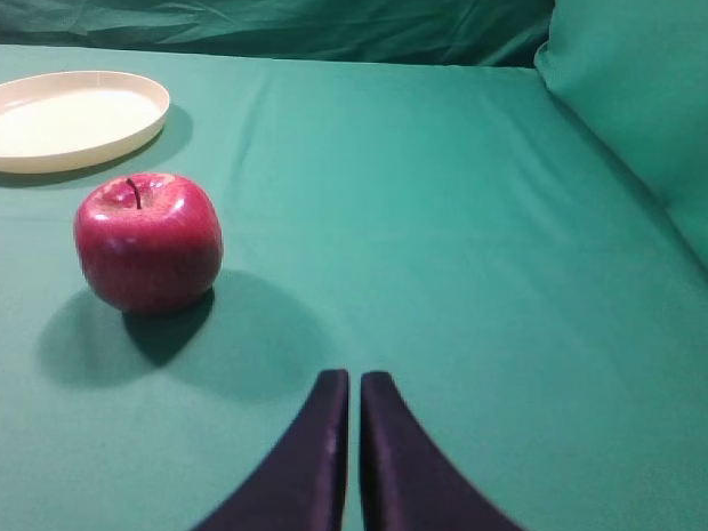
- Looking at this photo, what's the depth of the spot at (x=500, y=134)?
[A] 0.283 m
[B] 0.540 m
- [B]
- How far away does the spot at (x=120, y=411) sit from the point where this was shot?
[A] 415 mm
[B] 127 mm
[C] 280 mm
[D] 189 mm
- [C]
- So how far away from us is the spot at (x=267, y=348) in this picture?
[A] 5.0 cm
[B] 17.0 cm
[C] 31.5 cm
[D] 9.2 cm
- [C]
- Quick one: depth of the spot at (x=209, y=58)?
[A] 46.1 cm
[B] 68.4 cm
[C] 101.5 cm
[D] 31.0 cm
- [B]
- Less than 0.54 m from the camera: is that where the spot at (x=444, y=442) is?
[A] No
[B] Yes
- [B]
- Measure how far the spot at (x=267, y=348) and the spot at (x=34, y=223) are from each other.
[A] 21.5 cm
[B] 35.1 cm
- [A]
